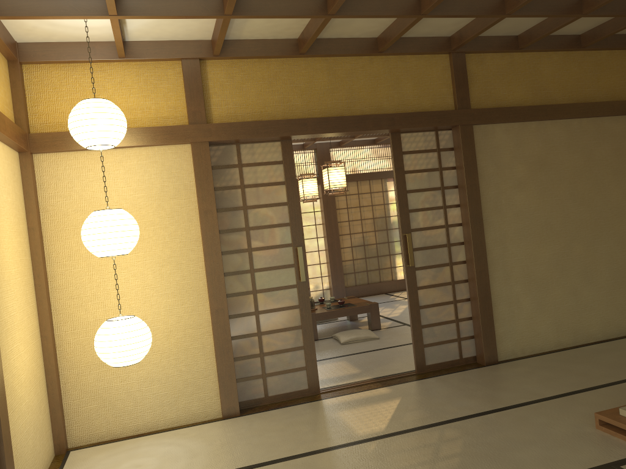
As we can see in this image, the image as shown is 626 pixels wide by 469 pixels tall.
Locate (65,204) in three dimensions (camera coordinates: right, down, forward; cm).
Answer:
(-187, -22, 411)

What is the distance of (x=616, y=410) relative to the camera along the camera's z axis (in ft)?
11.0

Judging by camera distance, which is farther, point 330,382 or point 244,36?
point 330,382

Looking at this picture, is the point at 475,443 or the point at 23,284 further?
the point at 23,284

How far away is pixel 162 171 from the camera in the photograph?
430cm

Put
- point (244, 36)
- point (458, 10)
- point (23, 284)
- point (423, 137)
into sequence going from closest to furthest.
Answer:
point (23, 284) → point (458, 10) → point (244, 36) → point (423, 137)

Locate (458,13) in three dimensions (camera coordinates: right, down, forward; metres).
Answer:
(1.09, -1.66, 4.05)

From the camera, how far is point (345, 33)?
15.0 feet

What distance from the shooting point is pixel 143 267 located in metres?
4.25

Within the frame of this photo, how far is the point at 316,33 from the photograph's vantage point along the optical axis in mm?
4124

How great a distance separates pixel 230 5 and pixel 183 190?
4.95 feet

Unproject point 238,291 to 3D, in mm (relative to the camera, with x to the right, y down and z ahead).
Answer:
(-628, 483, 4580)

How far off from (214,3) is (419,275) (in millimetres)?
2900

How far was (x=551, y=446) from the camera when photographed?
10.5 feet

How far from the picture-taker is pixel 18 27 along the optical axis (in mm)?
3711

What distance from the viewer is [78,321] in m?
4.12

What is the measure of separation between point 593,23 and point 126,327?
15.8 feet

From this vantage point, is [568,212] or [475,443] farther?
[568,212]

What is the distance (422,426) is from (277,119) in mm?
2613

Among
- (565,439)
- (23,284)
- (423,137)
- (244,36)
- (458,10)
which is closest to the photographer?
(565,439)

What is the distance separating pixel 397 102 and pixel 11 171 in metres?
3.13

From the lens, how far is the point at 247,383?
459cm

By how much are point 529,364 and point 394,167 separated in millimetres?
2152
